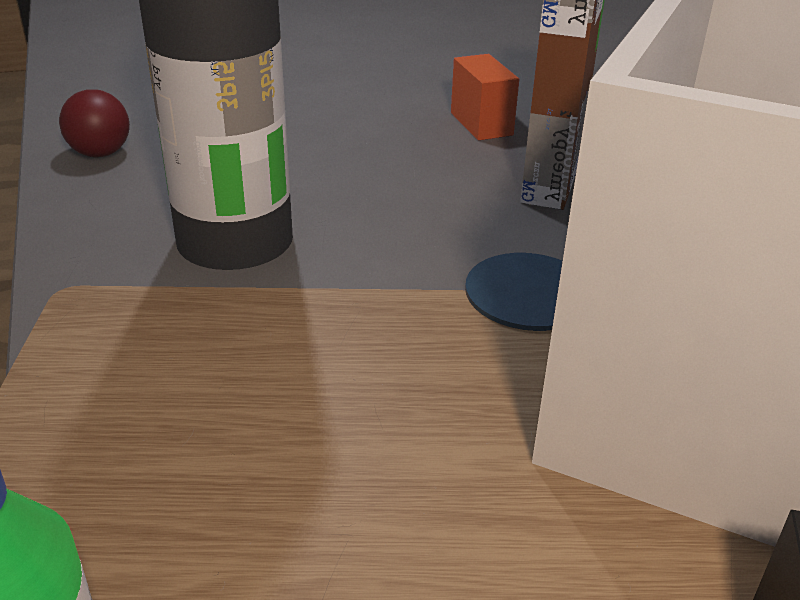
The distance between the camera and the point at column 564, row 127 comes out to 671 mm.
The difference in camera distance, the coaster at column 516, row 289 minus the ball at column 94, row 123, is -124 mm.
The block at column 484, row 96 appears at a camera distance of 789 mm.
